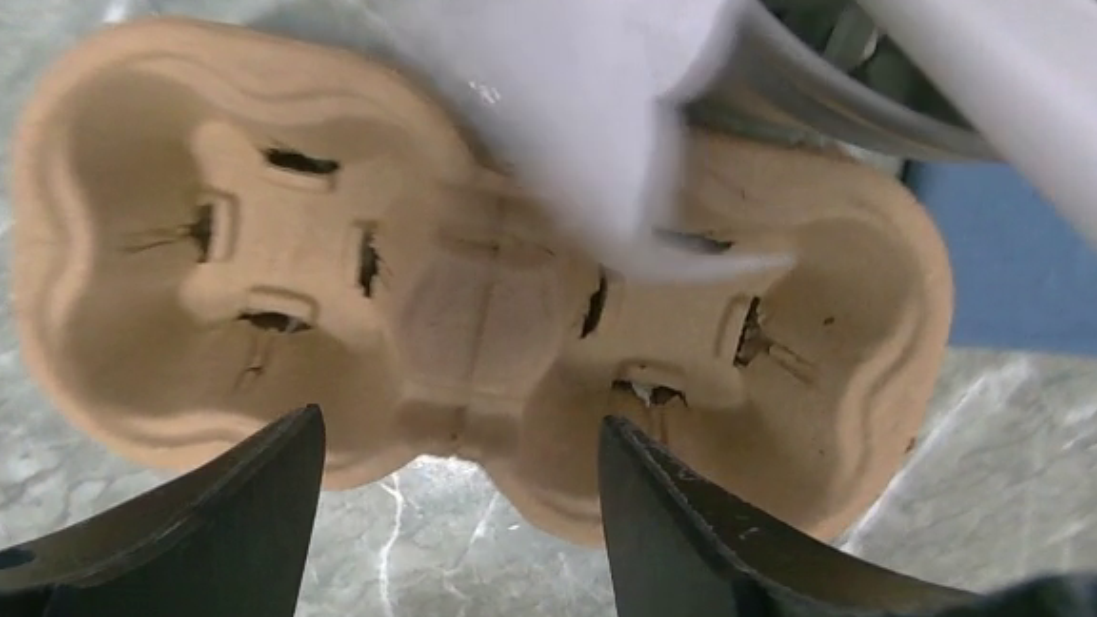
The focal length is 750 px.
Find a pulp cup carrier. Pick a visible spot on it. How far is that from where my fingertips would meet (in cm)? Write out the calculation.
Where the fingertips would meet: pixel (459, 432), depth ≈ 14.9 cm
Pulp cup carrier: pixel (265, 263), depth ≈ 21.5 cm
Ahead = object depth - fingertip depth = 21.5 - 14.9 = 6.6 cm
Right of the fingertips ≈ -5.8 cm
Down from the fingertips ≈ -4.1 cm
Total distance = √(ahead² + right² + down²) = √(6.6² + (-5.8)² + (-4.1)²) = 9.7 cm
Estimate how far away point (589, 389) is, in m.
0.217
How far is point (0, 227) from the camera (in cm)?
24.2
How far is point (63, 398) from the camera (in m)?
0.176
